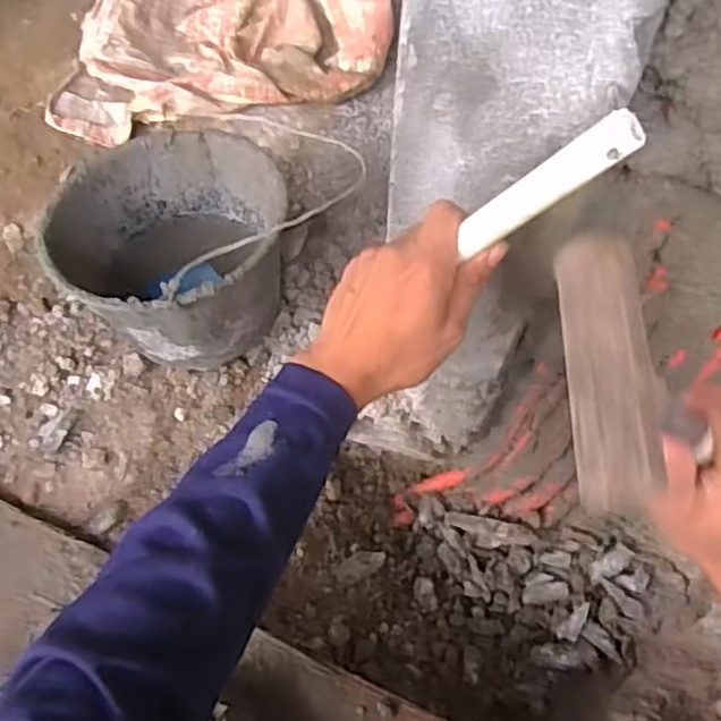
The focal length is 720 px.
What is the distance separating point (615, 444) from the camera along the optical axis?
0.261 m

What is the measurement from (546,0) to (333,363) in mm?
219

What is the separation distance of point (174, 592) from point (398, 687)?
522 millimetres

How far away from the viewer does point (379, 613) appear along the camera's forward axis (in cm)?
82.3

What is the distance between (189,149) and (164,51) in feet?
1.045

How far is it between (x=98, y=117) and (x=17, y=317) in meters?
0.323

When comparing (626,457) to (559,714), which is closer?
(626,457)

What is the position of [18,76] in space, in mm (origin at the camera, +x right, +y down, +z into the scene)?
(-500, -416, 1056)

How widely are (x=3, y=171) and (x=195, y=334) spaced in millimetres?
465

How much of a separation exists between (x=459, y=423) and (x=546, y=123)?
0.413 meters

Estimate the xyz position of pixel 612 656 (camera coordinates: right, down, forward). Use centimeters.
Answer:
(29.1, 34.2, 83.4)

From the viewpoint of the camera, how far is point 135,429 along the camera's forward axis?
82.8 cm

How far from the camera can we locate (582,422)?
0.274 meters

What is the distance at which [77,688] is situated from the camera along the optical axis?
1.056 feet

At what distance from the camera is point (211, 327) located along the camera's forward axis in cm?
76.0

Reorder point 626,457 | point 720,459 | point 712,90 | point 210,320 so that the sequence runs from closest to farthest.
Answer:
point 626,457 → point 720,459 → point 712,90 → point 210,320

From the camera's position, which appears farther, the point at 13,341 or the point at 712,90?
the point at 13,341

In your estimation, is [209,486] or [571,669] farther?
[571,669]

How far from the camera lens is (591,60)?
36.7 cm

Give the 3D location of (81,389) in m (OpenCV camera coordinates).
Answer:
(-0.326, 0.034, 0.842)

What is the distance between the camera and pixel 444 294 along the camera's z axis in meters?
0.417

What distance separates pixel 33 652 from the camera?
0.339 meters

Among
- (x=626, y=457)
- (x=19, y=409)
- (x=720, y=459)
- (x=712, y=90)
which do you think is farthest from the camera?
(x=19, y=409)
